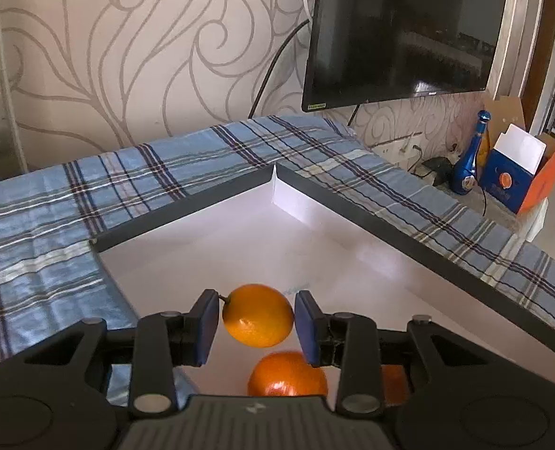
Tell me which of point x=134, y=34 and the tray at x=424, y=263 is more distant from the lens. Tell me briefly. -> Looks like point x=134, y=34.
what depth is point x=179, y=8 at
Answer in a sentence. -> That's 424 millimeters.
Report the point-to-point distance between point x=179, y=8 and the tray at x=424, y=263. Answer in a sentence. -> I get 458 millimeters.
Distance of the orange at x=258, y=315 from the lens? Tell me briefly. -> Maybe 145 millimeters.
Which one's nearer, point x=212, y=57 or point x=4, y=33? Answer in a sentence. -> That's point x=4, y=33.
For this image, determine the depth of point x=20, y=45. Tell me briefly. -> Somewhere near 312 millimeters.
How far into the scene is point x=435, y=18, counting from the camera? Tell me briefly. -> Roughly 672 millimeters.
